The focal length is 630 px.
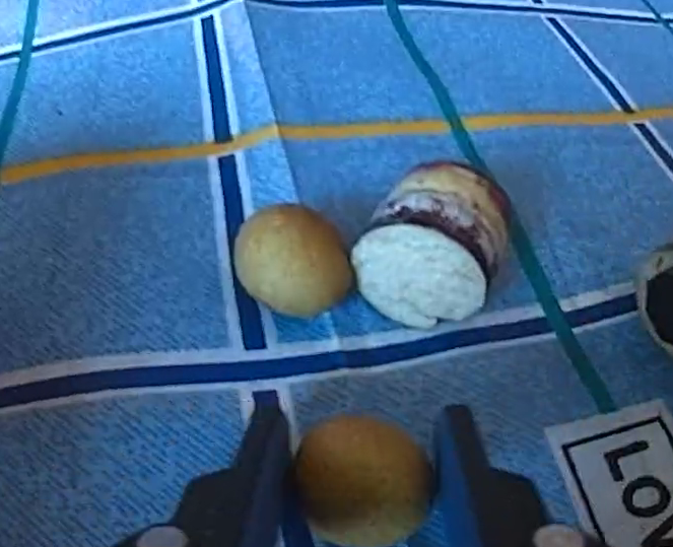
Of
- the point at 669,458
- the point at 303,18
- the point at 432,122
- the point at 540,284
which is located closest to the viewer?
the point at 669,458

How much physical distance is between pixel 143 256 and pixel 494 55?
161 millimetres

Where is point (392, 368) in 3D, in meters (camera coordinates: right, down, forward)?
(0.013, 0.022, 0.144)

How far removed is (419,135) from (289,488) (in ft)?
0.417

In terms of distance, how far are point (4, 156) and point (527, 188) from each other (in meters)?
0.171

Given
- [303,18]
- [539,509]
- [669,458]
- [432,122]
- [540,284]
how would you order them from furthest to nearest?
[303,18] → [432,122] → [540,284] → [669,458] → [539,509]

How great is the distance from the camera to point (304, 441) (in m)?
0.113

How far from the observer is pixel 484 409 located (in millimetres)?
137

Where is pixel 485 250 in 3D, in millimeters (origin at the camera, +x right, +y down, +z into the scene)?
(33, -5, 135)

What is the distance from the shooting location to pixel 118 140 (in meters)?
0.191

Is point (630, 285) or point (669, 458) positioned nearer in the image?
point (669, 458)

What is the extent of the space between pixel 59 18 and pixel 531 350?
0.224 m

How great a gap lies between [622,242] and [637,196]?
0.025 metres

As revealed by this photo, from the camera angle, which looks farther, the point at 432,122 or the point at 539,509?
the point at 432,122

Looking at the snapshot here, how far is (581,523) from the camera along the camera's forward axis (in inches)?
4.72

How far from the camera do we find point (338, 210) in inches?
6.85

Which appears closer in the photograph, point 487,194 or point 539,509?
point 539,509

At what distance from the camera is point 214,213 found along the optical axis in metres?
0.174

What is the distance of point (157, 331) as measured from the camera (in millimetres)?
146

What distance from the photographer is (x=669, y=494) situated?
0.407ft

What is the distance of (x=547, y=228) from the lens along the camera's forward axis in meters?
0.177

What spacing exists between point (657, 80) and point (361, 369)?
0.197 metres

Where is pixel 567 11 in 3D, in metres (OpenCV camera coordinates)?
(0.111, -0.127, 0.267)
